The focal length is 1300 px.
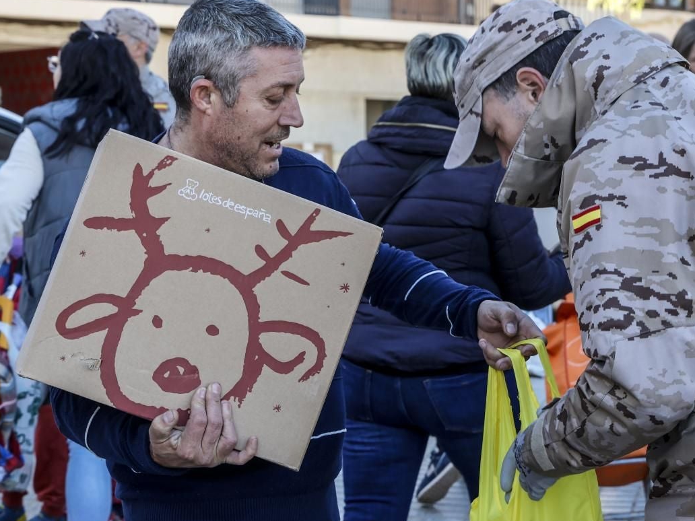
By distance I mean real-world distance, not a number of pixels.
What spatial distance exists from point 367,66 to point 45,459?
798 inches

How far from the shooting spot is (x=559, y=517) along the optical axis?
2459mm

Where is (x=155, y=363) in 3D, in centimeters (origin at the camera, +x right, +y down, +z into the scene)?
(-31, 17, 211)

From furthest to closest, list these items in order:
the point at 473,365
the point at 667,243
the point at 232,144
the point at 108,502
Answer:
the point at 108,502, the point at 473,365, the point at 232,144, the point at 667,243

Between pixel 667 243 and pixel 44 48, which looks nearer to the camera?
pixel 667 243

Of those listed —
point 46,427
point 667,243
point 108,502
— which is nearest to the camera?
point 667,243

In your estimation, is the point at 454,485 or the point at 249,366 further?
the point at 454,485

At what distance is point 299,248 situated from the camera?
7.27 feet

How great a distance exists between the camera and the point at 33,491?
19.2 feet

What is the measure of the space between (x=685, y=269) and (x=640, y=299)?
8cm

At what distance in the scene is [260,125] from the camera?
91.0 inches

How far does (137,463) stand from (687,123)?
3.44 ft

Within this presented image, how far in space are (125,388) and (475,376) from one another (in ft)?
5.57

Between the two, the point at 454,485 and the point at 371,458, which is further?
the point at 454,485

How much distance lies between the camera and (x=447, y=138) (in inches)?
145

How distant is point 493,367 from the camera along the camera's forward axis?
2.67 m

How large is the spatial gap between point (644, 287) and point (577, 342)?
2541 mm

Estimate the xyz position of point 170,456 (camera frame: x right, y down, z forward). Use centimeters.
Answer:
(-29, 32, 210)

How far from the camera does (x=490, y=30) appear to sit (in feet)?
7.68

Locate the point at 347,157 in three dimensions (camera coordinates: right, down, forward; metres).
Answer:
(0.00, -0.31, 3.91)

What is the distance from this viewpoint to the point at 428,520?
19.2 feet

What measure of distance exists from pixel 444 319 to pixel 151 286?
78 cm

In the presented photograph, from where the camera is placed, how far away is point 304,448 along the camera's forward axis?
2.24 metres
